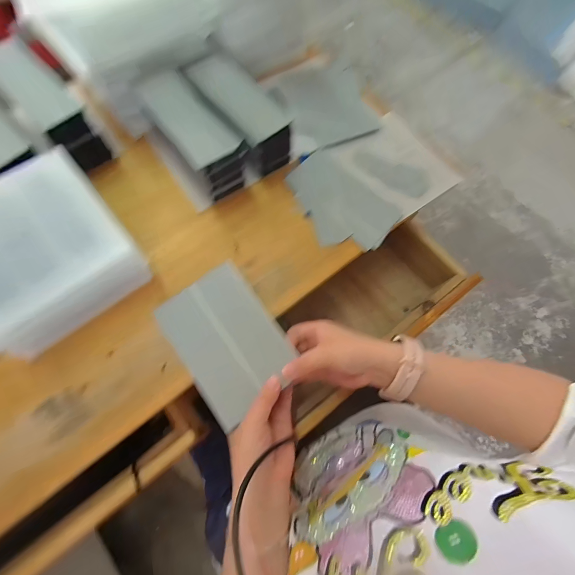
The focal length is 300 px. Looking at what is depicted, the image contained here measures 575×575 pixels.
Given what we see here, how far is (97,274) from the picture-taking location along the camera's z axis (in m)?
0.323

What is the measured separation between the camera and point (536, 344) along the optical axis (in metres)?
1.193

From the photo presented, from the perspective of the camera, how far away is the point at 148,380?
1.088 feet

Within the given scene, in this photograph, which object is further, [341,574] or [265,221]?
[265,221]

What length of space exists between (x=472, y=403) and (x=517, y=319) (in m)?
1.164

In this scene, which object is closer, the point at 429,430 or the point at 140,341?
the point at 140,341

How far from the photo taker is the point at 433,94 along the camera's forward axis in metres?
1.468

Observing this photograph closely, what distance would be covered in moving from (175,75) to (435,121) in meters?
1.590

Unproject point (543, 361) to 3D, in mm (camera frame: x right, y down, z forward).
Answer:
(1000, 288, 1175)

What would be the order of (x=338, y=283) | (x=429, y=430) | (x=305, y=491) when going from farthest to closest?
(x=338, y=283) > (x=429, y=430) > (x=305, y=491)

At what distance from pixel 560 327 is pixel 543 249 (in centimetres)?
37.0

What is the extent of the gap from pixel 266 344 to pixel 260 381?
0.127ft

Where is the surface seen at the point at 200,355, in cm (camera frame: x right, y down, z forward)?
(-9.3, 7.3, 32.4)

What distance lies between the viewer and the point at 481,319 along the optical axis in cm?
122.5

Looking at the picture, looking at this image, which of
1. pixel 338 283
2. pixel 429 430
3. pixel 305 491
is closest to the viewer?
pixel 305 491

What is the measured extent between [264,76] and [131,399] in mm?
528

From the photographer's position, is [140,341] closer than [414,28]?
Yes

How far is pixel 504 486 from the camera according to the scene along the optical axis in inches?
7.77

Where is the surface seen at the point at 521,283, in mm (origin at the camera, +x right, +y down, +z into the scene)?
(992, -18, 1274)

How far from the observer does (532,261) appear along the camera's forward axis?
1.294 m

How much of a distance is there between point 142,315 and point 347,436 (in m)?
0.312

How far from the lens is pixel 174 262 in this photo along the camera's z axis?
14.65 inches

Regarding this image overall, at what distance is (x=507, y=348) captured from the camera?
1207 mm
